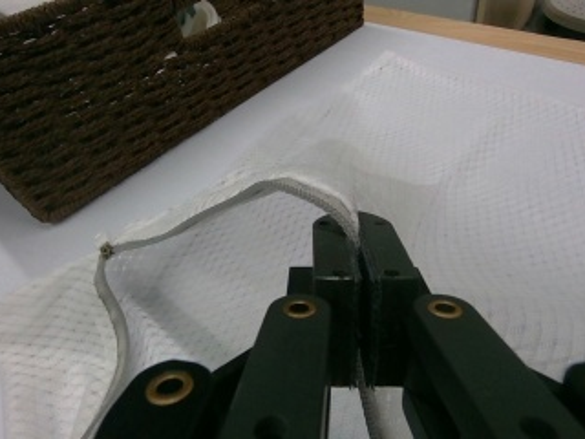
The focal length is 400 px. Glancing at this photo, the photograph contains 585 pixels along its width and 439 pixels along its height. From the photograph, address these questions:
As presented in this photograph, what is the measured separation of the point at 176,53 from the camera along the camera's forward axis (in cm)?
29.2

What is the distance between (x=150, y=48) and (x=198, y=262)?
0.500 feet

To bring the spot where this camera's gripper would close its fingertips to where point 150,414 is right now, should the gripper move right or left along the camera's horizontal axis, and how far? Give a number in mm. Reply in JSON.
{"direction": "left", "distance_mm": 34}

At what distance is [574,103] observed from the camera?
28.4cm

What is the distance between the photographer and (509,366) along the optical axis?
0.176ft

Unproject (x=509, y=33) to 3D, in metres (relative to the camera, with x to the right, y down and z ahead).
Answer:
(0.227, -0.194, 0.400)

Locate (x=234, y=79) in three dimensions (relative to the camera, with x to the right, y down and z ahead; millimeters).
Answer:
(-48, -118, 337)

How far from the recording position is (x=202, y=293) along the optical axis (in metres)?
0.22

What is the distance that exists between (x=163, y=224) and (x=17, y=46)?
0.12m

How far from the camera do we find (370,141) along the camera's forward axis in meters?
0.29

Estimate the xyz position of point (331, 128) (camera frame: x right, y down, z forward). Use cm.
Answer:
(3.1, -7.1, 31.0)

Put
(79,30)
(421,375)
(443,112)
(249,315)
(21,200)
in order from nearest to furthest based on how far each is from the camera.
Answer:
(421,375), (249,315), (79,30), (21,200), (443,112)

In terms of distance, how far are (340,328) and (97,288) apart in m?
0.20

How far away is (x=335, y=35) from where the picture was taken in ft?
1.33

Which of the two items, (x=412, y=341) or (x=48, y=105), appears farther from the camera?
(x=48, y=105)

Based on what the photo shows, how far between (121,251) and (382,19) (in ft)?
1.27

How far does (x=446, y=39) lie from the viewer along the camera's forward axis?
15.29 inches

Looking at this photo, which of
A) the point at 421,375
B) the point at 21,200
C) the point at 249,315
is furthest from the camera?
the point at 21,200

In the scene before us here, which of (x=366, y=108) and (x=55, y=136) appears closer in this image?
(x=55, y=136)

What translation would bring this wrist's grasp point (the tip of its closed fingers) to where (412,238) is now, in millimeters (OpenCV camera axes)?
(53, 5, 112)

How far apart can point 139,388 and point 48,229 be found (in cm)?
26.6

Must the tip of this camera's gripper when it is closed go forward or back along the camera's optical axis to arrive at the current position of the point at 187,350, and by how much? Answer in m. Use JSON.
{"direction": "forward", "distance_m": 0.088}

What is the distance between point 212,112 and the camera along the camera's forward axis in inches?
13.16

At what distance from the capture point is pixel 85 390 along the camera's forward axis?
196 mm

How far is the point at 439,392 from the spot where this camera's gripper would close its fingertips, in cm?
5.8

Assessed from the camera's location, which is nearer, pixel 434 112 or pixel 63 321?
pixel 63 321

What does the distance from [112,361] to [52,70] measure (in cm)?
17.2
